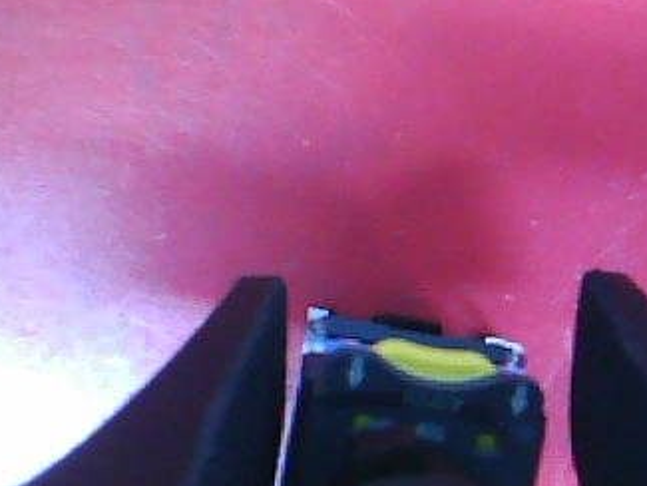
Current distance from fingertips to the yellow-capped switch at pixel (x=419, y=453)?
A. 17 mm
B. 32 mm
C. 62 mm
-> A
